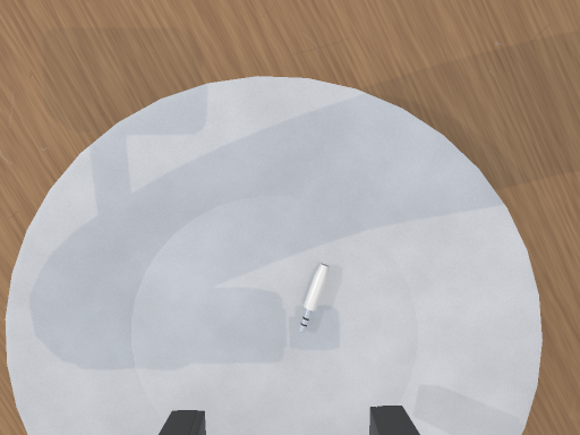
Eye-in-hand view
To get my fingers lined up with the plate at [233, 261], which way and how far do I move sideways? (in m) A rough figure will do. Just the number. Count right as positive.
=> -0.03
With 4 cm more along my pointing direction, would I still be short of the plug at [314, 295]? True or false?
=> true
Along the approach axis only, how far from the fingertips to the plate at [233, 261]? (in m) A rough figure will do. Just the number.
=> 0.07
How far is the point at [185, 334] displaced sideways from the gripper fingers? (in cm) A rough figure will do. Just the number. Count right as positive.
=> -6
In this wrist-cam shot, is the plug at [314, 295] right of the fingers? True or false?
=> true
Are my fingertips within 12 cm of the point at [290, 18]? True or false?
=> false
